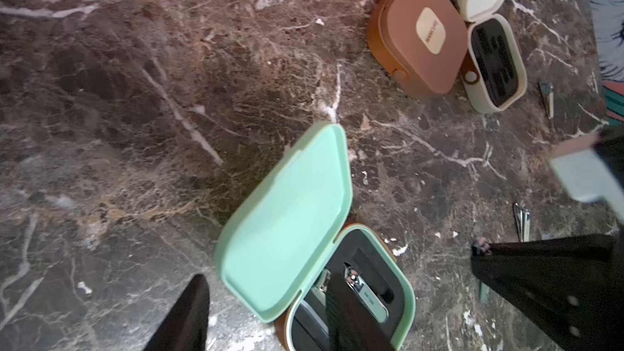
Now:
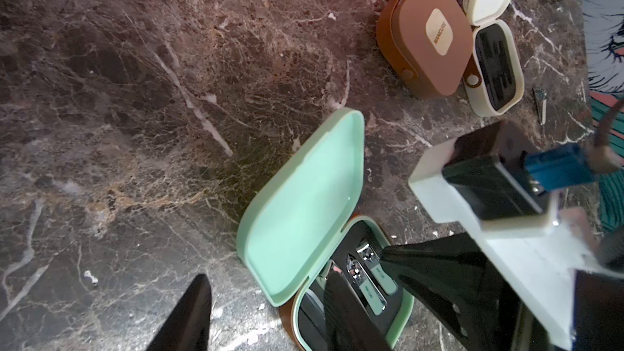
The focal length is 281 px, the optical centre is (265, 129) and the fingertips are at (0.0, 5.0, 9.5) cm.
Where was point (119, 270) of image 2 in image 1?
[112, 280]
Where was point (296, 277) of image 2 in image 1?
[288, 285]
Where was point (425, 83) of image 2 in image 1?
[419, 83]
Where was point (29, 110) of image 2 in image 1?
[22, 129]
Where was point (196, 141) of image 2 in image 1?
[185, 151]
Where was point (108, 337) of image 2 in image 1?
[102, 347]
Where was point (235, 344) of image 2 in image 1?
out of view
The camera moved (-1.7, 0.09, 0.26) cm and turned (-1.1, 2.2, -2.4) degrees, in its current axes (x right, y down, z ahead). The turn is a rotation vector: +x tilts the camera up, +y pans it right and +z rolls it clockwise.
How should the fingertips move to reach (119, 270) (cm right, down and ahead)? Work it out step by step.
In image 1: (112, 280)
Lens distortion: small
Without the rotation = (112, 280) rotated by (1.1, -2.2, 2.4) degrees = (93, 270)
Parallax in x = 93 − 119 = -26 px
Pixels from centre = 93 − 265 = -172 px
Depth = (focal length × move right − pixels from centre × move ahead) ÷ parallax = (281 × (-1.7) − (-172) × 0.26) ÷ (-26) = (-477.7 − (-44.72)) ÷ (-26) = -432.98 ÷ (-26) = 16.7 cm
Right of the camera ≈ -8.7 cm
Down from the camera ≈ 7.9 cm
Offset = (right, down, depth) − fingertips = (-8.7, 7.9, 16.7) − (0.0, 5.0, 9.5) = (-8.7, 2.9, 7.2) cm
Would closing now pinch that exact spot? no
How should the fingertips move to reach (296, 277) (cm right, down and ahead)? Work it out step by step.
In image 1: (288, 285)
Lens distortion: small
Without the rotation = (288, 285) rotated by (1.1, -2.2, 2.4) degrees = (271, 278)
Parallax in x = 271 − 296 = -25 px
Pixels from centre = 271 − 265 = 6 px
Depth = (focal length × move right − pixels from centre × move ahead) ÷ parallax = (281 × (-1.7) − 6 × 0.26) ÷ (-25) = (-477.7 − 1.56) ÷ (-25) = -479.26 ÷ (-25) = 19.2 cm
Right of the camera ≈ 2.1 cm
Down from the camera ≈ 9.5 cm
Offset = (right, down, depth) − fingertips = (2.1, 9.5, 19.2) − (0.0, 5.0, 9.5) = (2.1, 4.5, 9.7) cm
Would closing now pinch that exact spot? no
